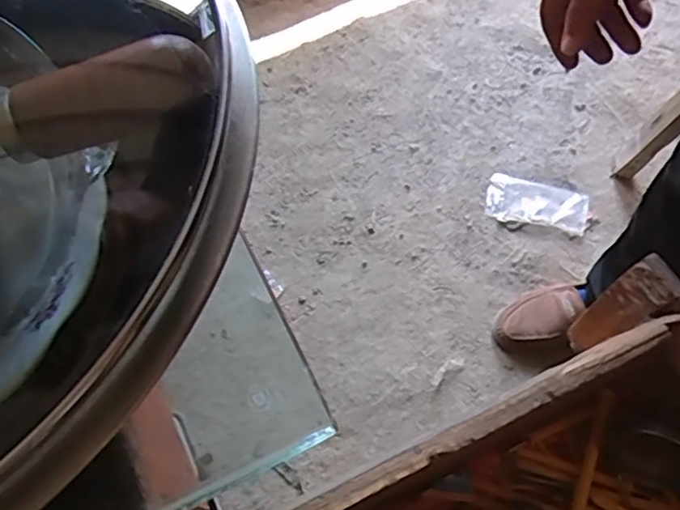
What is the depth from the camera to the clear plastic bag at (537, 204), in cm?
116.2
